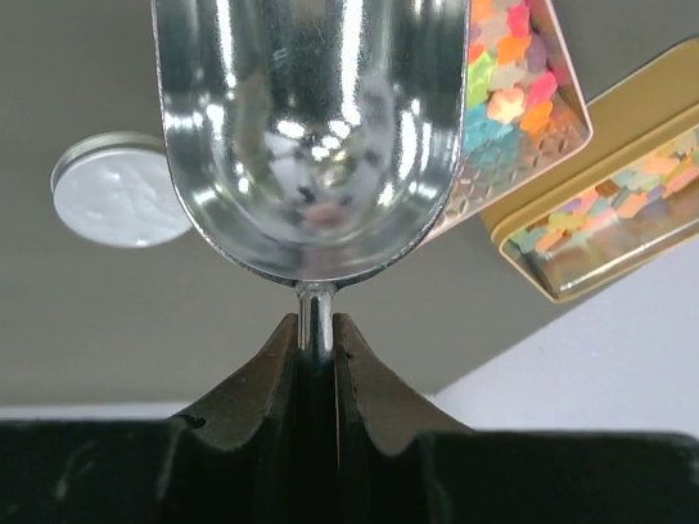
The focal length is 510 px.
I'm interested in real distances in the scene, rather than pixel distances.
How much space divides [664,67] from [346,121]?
1.059ft

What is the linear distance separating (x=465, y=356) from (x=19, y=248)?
588 millimetres

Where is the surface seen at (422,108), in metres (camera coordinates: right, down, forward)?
(0.015, -0.031, 0.102)

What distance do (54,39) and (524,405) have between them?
0.71m

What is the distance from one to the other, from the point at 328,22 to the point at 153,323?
0.39 metres

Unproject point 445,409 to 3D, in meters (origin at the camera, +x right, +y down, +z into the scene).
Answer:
(0.158, 0.244, 0.845)

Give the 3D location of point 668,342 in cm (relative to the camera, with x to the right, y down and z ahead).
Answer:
(37.6, 9.4, 60.3)

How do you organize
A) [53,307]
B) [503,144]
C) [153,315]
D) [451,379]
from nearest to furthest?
[503,144] < [53,307] < [153,315] < [451,379]

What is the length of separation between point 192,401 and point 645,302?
0.57 m

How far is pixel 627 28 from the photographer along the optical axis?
30.4 cm

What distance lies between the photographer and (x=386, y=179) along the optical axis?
10.4 cm

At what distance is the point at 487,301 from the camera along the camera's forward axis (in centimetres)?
59.1

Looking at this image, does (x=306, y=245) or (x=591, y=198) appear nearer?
(x=306, y=245)

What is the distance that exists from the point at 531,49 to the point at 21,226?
319mm

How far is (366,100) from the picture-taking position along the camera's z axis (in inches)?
3.90

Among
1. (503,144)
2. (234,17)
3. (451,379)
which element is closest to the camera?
(234,17)

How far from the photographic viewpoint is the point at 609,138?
33.5cm

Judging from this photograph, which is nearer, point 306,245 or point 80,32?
point 306,245

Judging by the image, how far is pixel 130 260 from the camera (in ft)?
1.16

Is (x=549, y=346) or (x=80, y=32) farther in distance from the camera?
(x=549, y=346)

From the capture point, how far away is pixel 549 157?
31.5 cm

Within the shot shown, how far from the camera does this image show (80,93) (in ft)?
0.78

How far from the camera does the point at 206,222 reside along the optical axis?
0.340 feet
